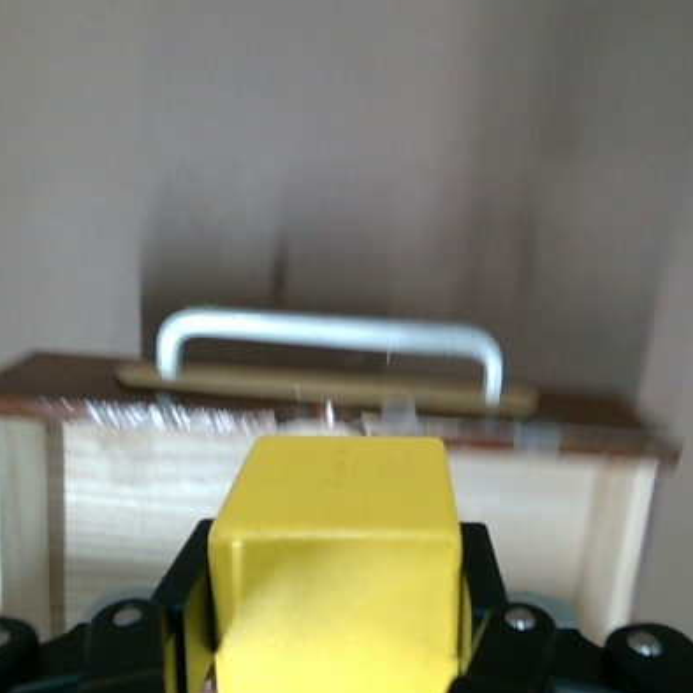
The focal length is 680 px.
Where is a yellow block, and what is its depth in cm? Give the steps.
Pixel: (335, 546)
Edge pixels: (213, 583), (459, 583)
Apparent size = 459 - 213 = 246 px
True size ≈ 4.9 cm
Depth = focal length × true size / apparent size = 680 × 4.9 / 246 = 13.5 cm
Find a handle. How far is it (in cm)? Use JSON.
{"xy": [201, 322], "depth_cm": 31.5}
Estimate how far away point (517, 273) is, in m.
0.47
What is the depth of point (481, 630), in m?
0.11
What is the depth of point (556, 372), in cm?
49.2
